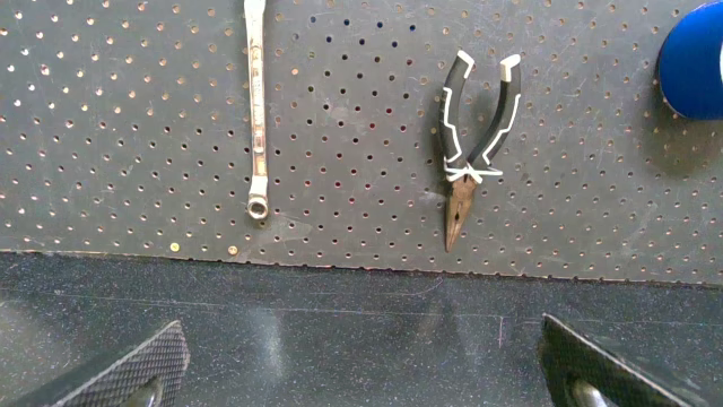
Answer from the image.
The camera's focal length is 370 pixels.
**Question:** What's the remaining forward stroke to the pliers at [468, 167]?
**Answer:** 20.5 cm

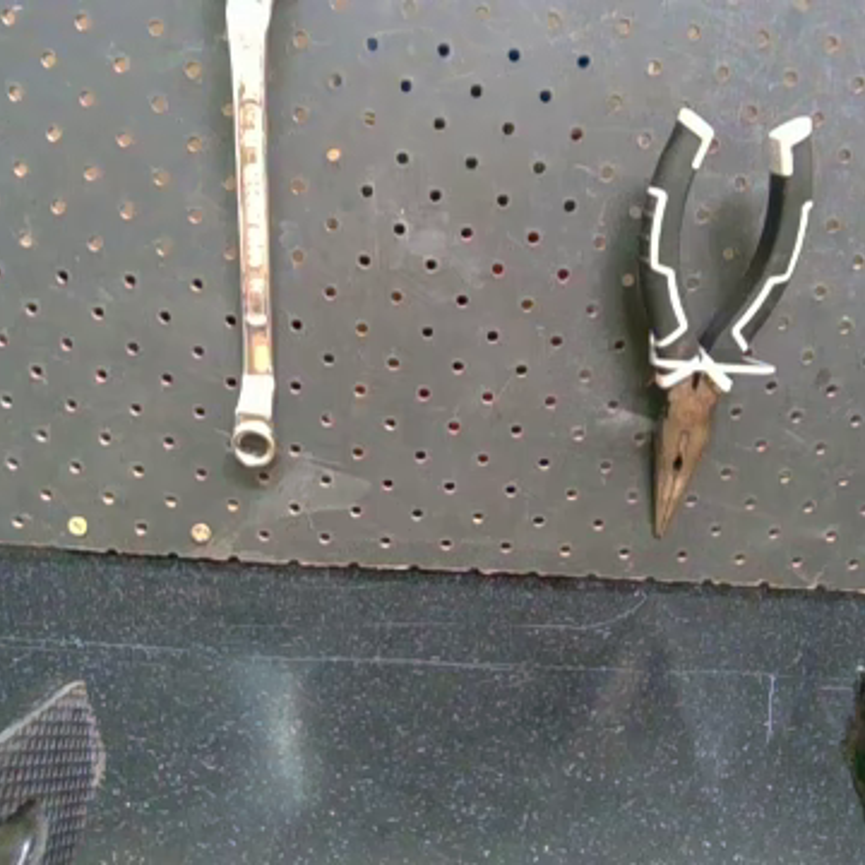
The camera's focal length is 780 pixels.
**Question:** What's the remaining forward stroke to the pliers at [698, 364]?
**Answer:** 20.0 cm

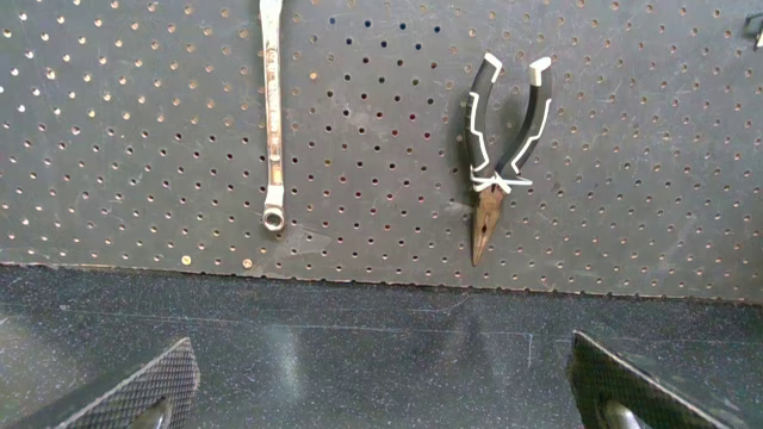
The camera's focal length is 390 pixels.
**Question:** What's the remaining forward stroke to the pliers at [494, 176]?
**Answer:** 21.0 cm

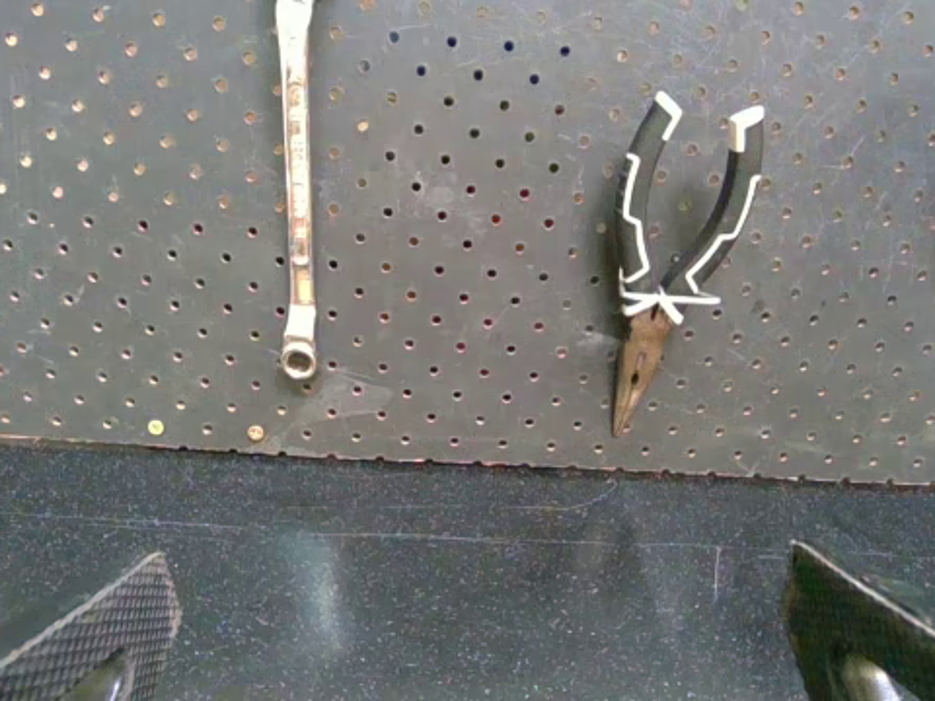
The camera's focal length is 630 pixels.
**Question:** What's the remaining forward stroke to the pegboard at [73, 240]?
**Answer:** 20.9 cm

